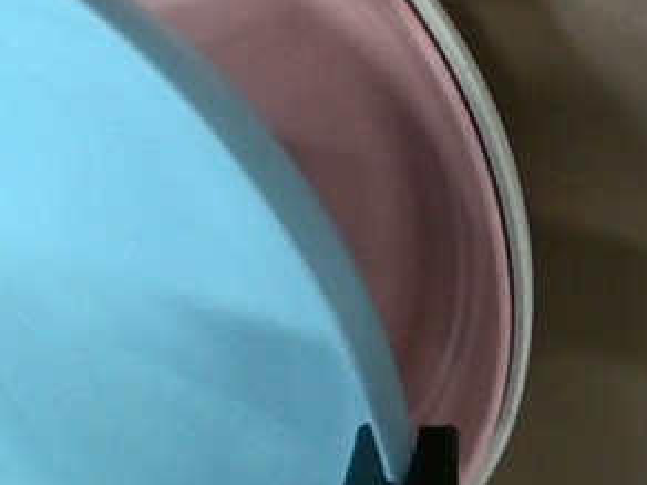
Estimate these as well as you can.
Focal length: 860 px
For this photo, is the spot at (368, 249) or the spot at (337, 302) closer to the camera?
the spot at (337, 302)
How far is it from the spot at (98, 133) over to the spot at (614, 21) in centimetres? No need to be exact.
about 11 cm
Taking the spot at (614, 21) as the reference, how far behind it is the spot at (63, 364) in depth in centimetres? No need to be exact.
about 6 cm
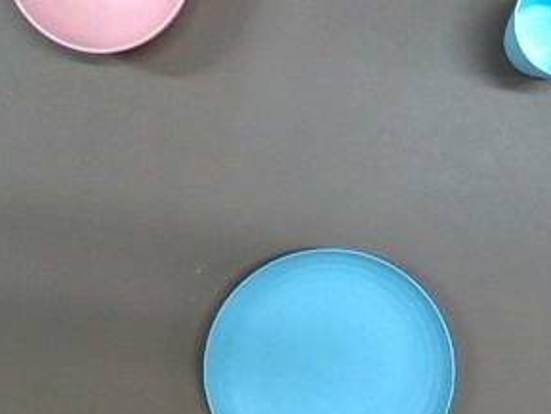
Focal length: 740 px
How far is it from the spot at (185, 372) over to the spot at (534, 315) in centimetres? No need to be exact.
about 29 cm
